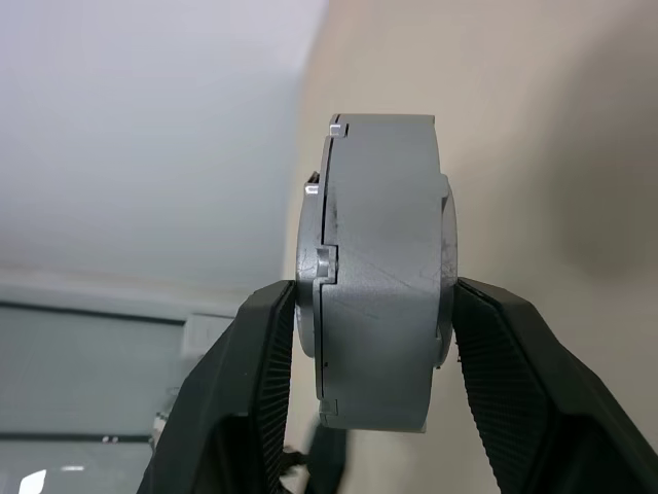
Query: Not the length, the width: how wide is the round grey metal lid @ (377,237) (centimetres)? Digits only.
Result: 3.6
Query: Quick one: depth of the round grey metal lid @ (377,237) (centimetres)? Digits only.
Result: 9.1
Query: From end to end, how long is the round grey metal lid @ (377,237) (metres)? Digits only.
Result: 0.084
